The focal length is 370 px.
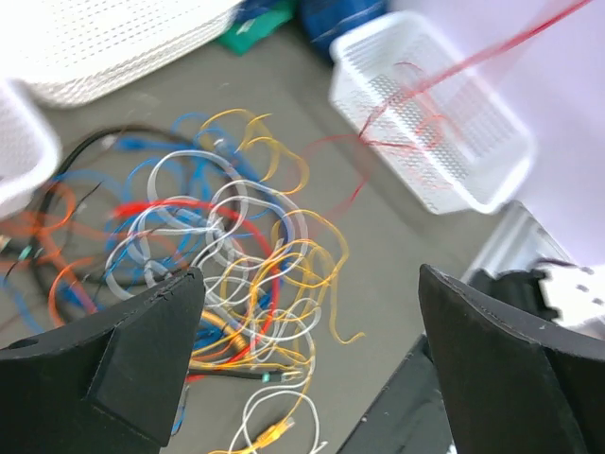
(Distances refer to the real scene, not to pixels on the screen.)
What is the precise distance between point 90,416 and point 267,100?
0.56m

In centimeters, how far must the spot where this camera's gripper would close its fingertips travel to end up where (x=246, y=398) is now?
31.3

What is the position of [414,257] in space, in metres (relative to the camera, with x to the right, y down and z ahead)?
(0.168, 0.047, 0.578)

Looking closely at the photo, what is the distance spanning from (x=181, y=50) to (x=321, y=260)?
1.142ft

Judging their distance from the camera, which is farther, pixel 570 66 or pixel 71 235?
pixel 570 66

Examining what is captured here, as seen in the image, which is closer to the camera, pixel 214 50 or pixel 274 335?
pixel 274 335

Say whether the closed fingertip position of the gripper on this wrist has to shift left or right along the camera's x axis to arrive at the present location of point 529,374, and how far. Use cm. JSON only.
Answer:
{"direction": "right", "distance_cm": 4.4}

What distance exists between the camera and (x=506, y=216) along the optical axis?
71.2 cm

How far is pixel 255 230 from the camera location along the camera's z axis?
0.48 m

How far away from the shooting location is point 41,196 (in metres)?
0.40

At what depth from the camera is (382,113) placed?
1.804 feet

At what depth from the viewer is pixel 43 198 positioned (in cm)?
39.8

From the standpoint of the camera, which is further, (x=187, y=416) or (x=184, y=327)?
(x=187, y=416)

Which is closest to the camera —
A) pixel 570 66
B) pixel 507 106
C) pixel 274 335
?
pixel 274 335

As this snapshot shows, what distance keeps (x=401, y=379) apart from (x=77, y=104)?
53.8 cm

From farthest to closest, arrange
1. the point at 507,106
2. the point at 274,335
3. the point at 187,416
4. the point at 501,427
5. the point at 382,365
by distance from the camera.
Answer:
the point at 507,106 → the point at 382,365 → the point at 274,335 → the point at 187,416 → the point at 501,427

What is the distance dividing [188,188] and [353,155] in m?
0.28

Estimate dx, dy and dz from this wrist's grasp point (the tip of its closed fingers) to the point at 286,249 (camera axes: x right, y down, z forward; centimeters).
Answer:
(-2.8, 0.9, 34.1)

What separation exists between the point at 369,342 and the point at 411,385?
0.08m

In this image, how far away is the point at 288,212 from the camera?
1.698ft

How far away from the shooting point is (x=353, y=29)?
0.62 meters

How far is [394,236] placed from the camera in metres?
0.58

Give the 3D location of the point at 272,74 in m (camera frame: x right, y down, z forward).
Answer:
(-0.057, -0.254, 0.611)

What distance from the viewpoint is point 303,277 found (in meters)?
0.49

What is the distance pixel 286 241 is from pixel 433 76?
18.03 inches

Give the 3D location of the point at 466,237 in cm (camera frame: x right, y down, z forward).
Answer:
(27.8, 1.8, 64.4)

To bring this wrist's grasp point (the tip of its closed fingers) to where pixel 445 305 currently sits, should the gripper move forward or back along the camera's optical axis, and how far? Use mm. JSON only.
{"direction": "back", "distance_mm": 31}
